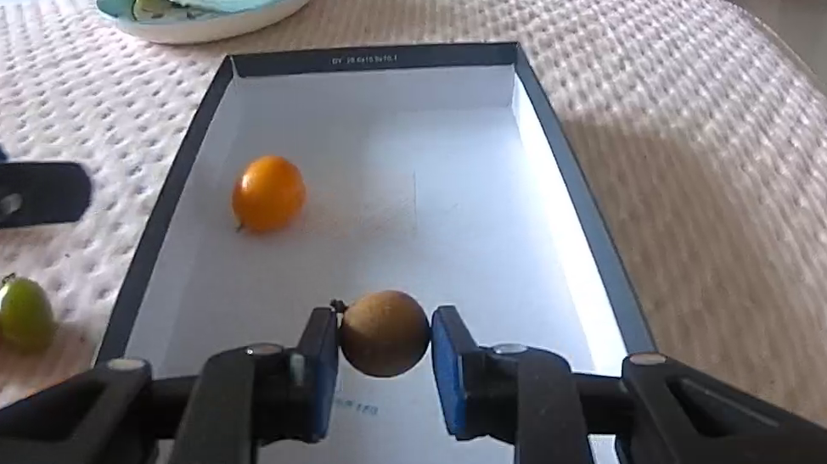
Compared with 5.8 centimeters, is the orange fruit at (268,192) narrower?
Answer: Yes.
Should the orange fruit at (268,192) be slid right or left to be centred horizontally, assuming the camera doesn't move?
Answer: right
